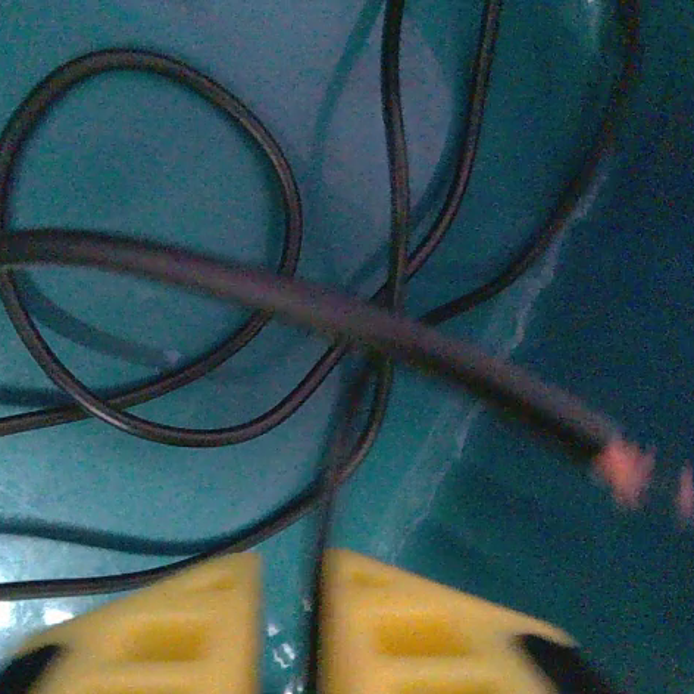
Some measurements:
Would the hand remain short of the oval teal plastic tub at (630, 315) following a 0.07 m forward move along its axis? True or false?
false
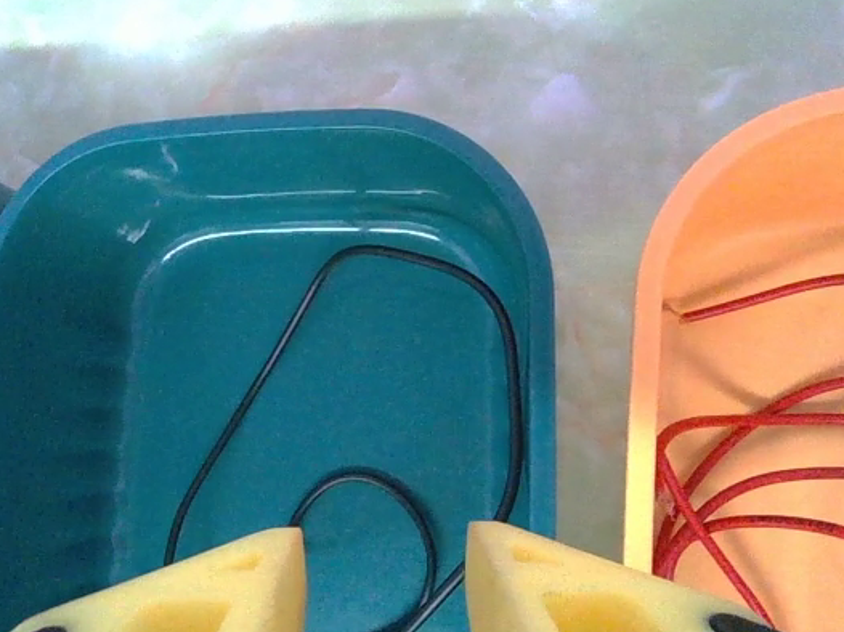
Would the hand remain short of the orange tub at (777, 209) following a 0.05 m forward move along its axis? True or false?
true
